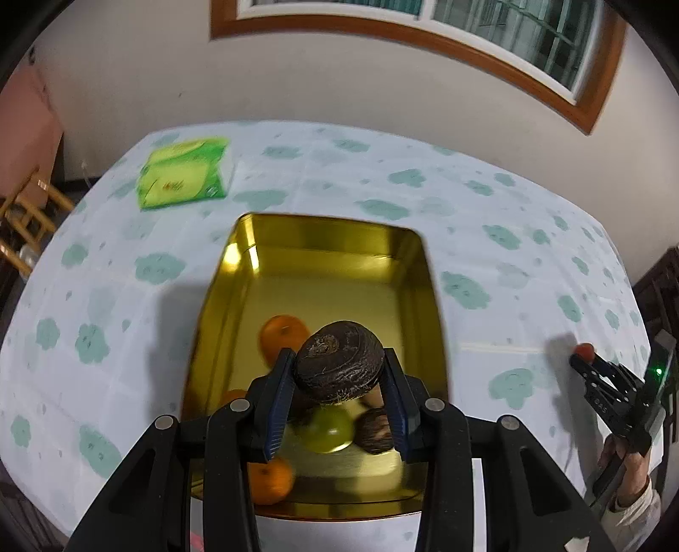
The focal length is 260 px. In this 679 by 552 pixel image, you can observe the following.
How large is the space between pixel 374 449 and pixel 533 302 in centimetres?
27.6

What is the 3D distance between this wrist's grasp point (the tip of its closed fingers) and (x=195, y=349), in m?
0.10

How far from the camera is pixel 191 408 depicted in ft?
0.47

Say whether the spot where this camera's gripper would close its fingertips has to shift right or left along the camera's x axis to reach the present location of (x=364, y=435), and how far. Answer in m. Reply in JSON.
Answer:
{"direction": "right", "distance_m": 0.019}

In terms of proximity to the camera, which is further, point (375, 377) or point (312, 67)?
point (312, 67)

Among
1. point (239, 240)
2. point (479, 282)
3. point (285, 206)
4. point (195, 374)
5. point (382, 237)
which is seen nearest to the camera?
point (195, 374)

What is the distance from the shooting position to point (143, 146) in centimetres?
39.4

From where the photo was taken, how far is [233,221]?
286 mm

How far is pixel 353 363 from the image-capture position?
3.78 inches

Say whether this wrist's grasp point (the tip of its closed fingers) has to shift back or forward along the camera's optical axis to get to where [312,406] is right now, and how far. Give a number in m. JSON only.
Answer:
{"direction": "forward", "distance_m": 0.032}

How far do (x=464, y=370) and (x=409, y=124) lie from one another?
0.91 meters

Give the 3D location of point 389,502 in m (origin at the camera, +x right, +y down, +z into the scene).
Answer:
(0.040, 0.166, 0.150)

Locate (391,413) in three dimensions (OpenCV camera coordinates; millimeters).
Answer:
(19, 43, 82)

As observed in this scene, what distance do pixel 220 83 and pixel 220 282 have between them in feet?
3.40

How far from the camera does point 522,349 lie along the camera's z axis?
23.6 cm

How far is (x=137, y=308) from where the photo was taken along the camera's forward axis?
0.21 metres

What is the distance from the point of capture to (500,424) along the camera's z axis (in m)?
0.06

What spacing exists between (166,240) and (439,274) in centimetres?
32.2

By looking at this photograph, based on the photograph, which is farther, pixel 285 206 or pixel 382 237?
pixel 285 206

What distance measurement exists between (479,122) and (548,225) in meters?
0.60

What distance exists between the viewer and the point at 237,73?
691 mm

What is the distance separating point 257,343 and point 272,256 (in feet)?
0.30

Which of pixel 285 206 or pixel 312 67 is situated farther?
pixel 312 67

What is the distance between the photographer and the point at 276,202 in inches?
12.26

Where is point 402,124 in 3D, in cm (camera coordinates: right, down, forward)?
(23.9, -60.6, 80.6)

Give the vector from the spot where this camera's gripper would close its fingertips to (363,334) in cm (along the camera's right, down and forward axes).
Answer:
(1.1, -1.6, -2.4)

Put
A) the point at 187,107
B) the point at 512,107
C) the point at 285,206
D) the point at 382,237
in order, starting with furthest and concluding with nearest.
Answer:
the point at 187,107
the point at 512,107
the point at 285,206
the point at 382,237
